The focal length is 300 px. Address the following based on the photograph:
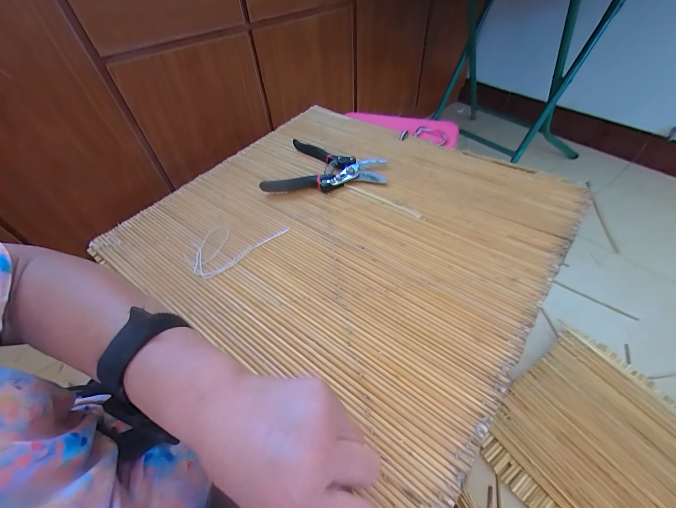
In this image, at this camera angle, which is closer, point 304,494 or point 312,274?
point 304,494

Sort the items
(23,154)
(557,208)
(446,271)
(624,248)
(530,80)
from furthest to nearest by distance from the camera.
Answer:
1. (530,80)
2. (624,248)
3. (23,154)
4. (557,208)
5. (446,271)

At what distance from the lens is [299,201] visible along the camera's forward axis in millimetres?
464

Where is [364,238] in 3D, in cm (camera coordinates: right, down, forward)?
(3.6, -2.1, 40.6)

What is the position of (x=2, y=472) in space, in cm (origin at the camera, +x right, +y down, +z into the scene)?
(-20.5, 13.3, 18.2)

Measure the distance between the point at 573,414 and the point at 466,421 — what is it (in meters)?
0.570

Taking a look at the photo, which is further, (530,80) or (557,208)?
(530,80)

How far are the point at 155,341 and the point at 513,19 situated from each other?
1.590 m

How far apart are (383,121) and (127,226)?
498 mm

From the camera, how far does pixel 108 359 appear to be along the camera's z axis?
0.212 m

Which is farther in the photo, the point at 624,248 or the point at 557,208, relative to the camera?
the point at 624,248

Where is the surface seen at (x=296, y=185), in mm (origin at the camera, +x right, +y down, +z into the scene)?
(-65, -107, 466)

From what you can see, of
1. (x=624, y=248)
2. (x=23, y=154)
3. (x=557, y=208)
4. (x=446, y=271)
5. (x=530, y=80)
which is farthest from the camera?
(x=530, y=80)

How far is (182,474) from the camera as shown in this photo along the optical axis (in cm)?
29.2

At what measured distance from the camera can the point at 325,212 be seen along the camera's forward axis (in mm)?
447

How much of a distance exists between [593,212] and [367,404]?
1.165 m

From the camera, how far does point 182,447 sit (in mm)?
312

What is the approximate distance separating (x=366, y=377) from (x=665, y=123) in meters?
1.518

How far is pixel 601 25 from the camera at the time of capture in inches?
36.05

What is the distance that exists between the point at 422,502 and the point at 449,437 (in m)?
0.051

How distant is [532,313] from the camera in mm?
314

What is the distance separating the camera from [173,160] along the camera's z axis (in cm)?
84.2

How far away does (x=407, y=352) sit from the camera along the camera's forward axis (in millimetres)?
300
